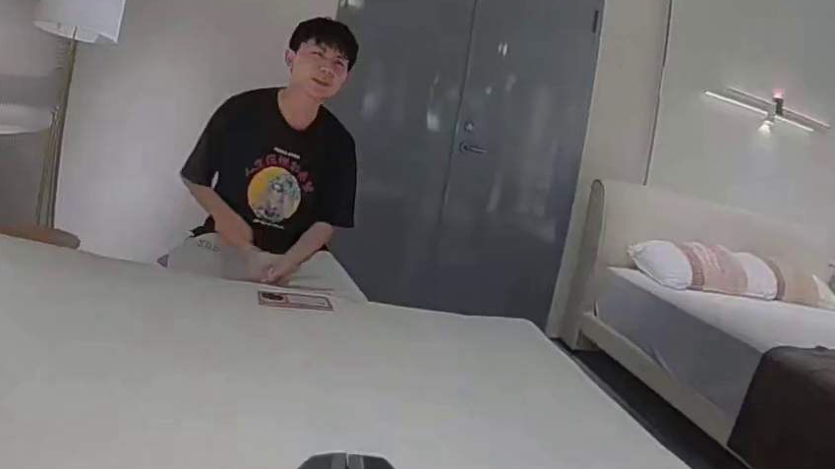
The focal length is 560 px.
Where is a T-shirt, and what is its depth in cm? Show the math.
Location: (280, 175)
Edge pixels: (218, 108), (345, 226)
Size in pixels = √((345 - 218)² + (226 - 108)²) = 173 px
Real size ≈ 52.9 cm
Distance from the camera = focal length · real size / size in pixels = 560 · 52.9 / 173 = 171.2 cm
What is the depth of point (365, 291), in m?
2.947
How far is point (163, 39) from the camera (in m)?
2.673
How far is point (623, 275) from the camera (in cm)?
256.3
